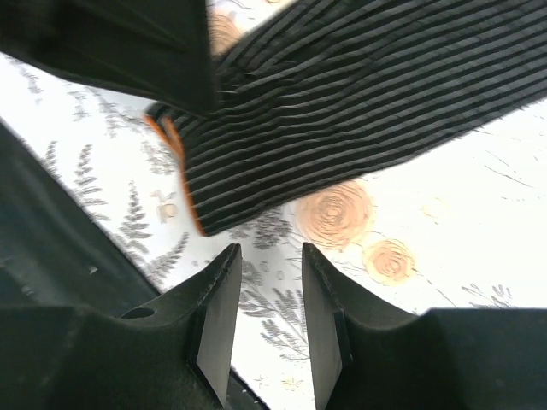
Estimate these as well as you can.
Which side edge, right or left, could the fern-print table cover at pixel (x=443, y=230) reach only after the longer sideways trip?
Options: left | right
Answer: left
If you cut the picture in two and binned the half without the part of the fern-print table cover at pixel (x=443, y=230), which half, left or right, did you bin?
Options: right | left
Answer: left
